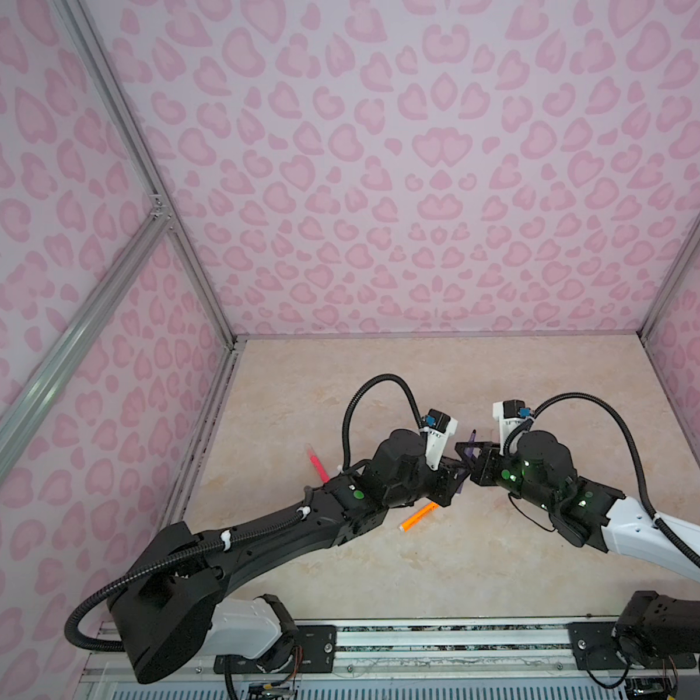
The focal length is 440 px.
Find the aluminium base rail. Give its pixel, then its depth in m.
(364, 648), 0.761 m
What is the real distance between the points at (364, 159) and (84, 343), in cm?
61.4
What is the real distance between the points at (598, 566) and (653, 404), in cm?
44.9
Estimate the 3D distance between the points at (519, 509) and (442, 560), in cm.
24.0
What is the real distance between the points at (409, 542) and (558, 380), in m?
0.56
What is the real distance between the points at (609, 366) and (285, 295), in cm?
88.8
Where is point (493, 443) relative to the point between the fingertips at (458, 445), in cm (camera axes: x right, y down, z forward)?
5.0, -1.7, -7.5
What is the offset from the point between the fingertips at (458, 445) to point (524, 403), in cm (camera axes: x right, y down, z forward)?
10.4, -8.1, -6.4
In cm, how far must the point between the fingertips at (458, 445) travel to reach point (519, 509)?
15.8
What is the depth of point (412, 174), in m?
0.93
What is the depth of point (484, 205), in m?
0.98
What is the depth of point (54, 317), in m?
0.69
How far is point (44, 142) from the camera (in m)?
0.67
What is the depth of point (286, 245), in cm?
105.1
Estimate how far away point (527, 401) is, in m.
0.73
